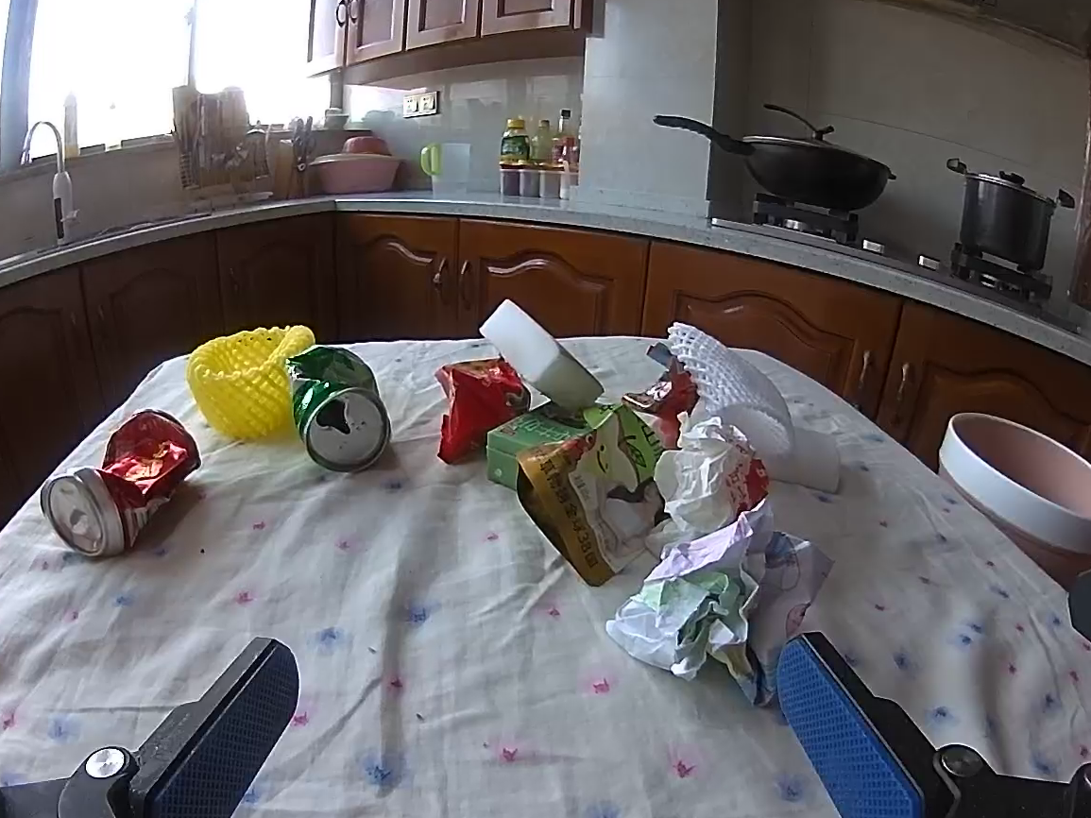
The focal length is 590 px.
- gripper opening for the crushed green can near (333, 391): 5 cm.
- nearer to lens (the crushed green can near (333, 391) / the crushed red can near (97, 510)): The crushed red can.
